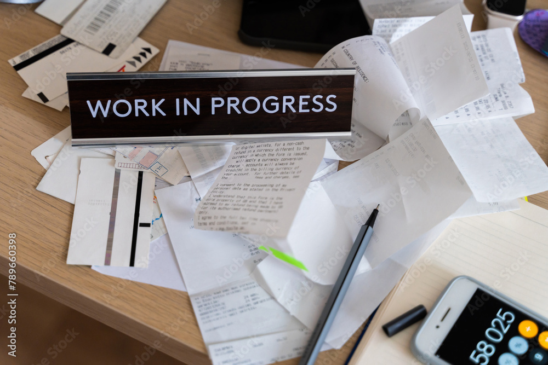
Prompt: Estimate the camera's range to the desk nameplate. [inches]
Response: The depth is 16.1 inches.

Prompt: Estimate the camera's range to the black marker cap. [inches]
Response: The depth is 14.2 inches.

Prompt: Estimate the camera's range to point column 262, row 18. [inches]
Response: The depth is 19.5 inches.

